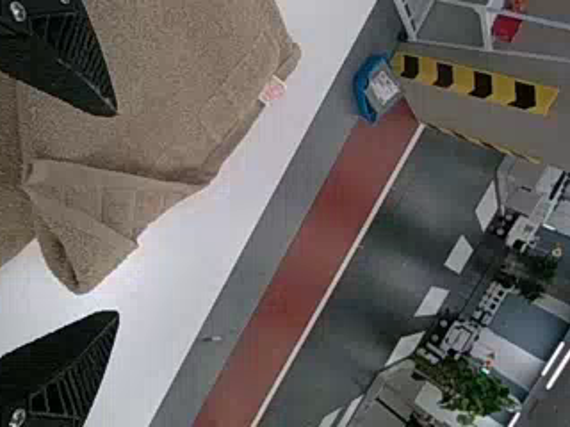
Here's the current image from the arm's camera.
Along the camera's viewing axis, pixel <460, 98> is 80.3 inches out.
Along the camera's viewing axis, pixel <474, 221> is 252.8 inches out.
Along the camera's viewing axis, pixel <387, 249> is 142.5 inches out.
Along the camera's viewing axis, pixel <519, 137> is 84.7 inches out.
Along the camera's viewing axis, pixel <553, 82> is 66.7 inches out.
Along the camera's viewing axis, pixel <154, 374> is 17.4 inches out.
